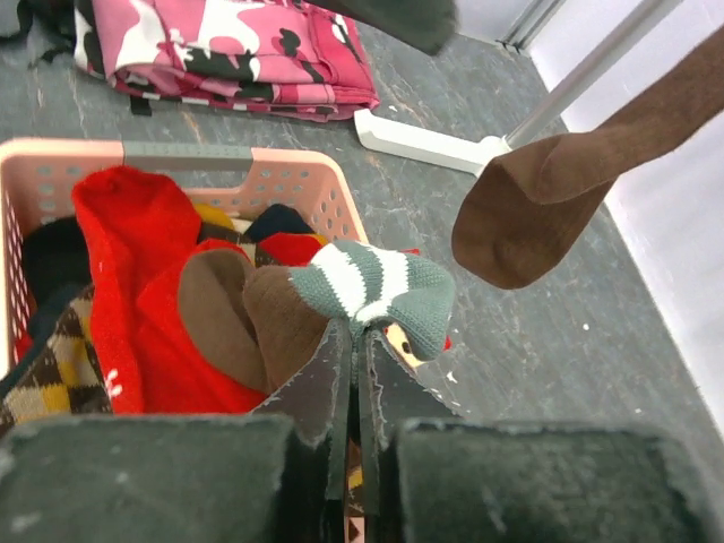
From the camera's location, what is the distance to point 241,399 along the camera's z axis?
0.735 feet

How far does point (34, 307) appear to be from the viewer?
26.8 cm

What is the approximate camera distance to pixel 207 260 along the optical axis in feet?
0.78

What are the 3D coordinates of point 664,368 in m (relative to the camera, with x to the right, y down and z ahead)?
(0.350, 0.112, 0.560)

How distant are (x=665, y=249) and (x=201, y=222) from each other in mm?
594

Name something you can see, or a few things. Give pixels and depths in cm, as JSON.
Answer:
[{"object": "pink basket", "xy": [54, 158], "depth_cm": 26.8}, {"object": "red Santa sock", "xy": [129, 272], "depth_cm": 24.9}]

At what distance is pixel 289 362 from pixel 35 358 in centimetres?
12.3

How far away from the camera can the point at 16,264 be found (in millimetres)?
258

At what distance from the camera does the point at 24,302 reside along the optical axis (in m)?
0.27

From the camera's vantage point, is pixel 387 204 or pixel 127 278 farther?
pixel 387 204

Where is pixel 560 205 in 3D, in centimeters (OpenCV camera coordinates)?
(12.4, -4.1, 30.5)

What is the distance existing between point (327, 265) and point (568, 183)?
165 millimetres

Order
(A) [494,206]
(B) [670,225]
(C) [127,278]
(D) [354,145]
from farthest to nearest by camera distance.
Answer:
(B) [670,225] > (D) [354,145] > (A) [494,206] > (C) [127,278]

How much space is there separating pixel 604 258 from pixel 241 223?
0.47 meters

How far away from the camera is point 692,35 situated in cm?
61.2

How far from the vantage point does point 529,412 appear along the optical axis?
439 millimetres

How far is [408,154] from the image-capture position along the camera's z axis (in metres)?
0.53

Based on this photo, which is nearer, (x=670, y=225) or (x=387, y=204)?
(x=387, y=204)
